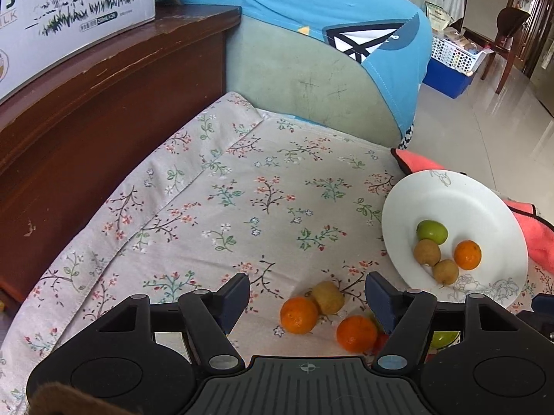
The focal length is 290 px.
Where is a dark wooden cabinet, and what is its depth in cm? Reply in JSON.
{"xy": [97, 116], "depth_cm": 20.9}
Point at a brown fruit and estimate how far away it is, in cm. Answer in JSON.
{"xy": [328, 296], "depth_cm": 23.3}
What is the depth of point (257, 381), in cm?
5.2
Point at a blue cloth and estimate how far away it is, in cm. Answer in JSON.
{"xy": [328, 12], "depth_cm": 33.3}
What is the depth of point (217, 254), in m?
0.269
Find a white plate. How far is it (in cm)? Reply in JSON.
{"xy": [463, 205], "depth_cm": 34.6}
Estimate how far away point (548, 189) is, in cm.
109.1
